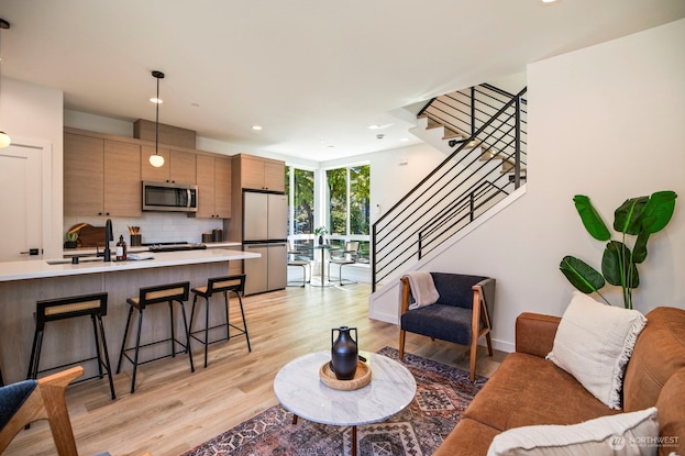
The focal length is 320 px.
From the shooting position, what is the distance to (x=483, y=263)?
3.52m

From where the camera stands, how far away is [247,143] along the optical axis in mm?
6306

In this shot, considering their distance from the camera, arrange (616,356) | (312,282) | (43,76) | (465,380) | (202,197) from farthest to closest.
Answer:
(312,282)
(202,197)
(43,76)
(465,380)
(616,356)

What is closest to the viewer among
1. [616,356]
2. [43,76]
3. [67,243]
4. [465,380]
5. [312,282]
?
[616,356]

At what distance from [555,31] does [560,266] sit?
6.51ft

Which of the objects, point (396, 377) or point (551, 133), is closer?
point (396, 377)

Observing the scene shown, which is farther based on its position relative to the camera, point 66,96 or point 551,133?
point 66,96

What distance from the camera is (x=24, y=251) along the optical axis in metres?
3.48

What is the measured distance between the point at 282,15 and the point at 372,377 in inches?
102

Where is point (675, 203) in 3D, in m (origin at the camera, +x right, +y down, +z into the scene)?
(2.65, -0.19, 2.55)

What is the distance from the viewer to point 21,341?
2431 mm

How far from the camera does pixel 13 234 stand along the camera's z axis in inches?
134

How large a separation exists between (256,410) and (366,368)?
3.22ft

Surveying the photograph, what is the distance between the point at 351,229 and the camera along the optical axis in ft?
25.4

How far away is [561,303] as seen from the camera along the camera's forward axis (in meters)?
3.06

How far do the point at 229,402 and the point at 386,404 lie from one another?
140cm

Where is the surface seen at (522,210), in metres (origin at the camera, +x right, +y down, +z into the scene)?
(1.85, -0.18, 3.27)

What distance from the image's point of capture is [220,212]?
5.80 metres

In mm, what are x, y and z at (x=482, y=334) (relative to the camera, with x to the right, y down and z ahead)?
(1294, 990, 2954)

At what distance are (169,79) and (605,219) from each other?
14.9 feet

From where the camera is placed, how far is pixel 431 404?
237 centimetres

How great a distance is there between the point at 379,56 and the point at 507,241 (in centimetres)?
227

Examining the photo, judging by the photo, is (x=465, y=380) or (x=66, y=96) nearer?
(x=465, y=380)
